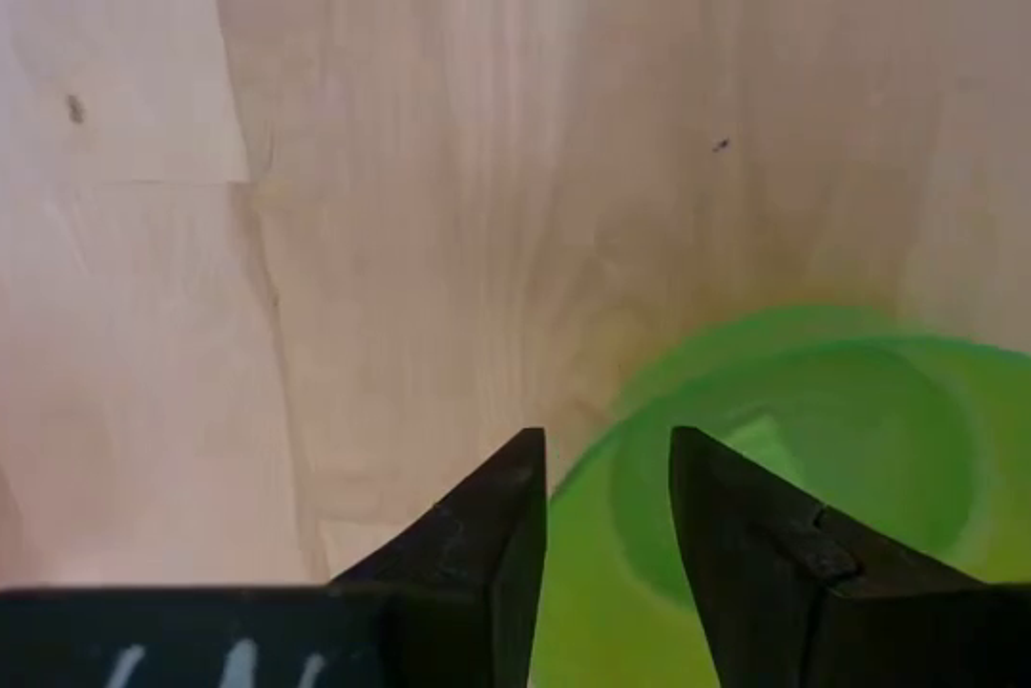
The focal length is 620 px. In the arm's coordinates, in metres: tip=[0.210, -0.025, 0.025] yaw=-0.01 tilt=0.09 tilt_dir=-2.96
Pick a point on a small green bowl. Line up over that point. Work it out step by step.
Small green bowl: pixel (865, 459)
Going straight down, the gripper lands at: (622, 384)
Gap right in the image ≈ 0.054 m
Gap up in the image ≈ -0.015 m
Image right, in the arm's axes = (cos(yaw), sin(yaw)) = (cos(-0.01), sin(-0.01)) = (1.000, -0.010)
Image up, in the arm's axes = (-sin(yaw), cos(yaw)) = (0.010, 1.000)
Move = gap right * image right + gap up * image up = 0.054 * (1.000, -0.010) + (-0.015) * (0.010, 1.000) = (0.054, -0.016) m
Goal = tip + move = (0.210, -0.025) + (0.054, -0.016) = (0.264, -0.041) m
Distance to move = sqrt(0.054^2 + (-0.016)^2) = 0.056 m
Lined up to begin with (within 0.02 m)? 0.056 >= 0.02, so no
